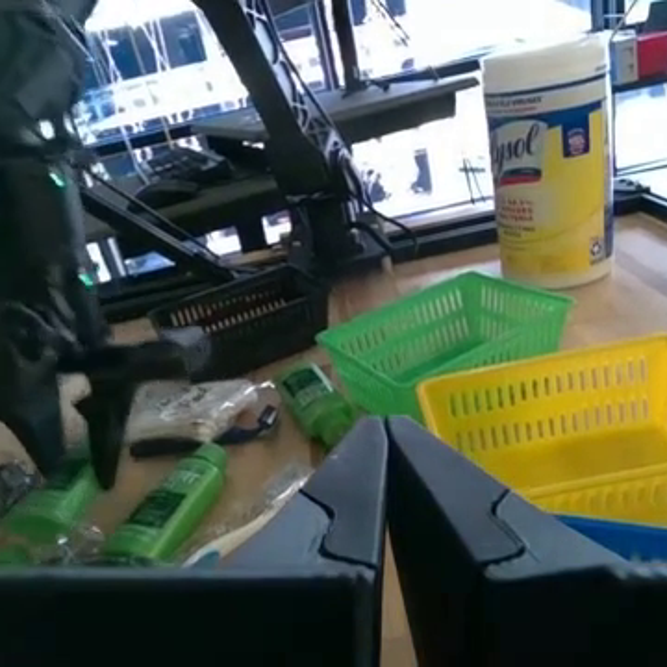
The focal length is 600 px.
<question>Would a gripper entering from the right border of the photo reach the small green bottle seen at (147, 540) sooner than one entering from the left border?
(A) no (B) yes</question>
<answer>A</answer>
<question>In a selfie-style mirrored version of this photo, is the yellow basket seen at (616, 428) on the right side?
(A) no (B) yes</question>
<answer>A</answer>
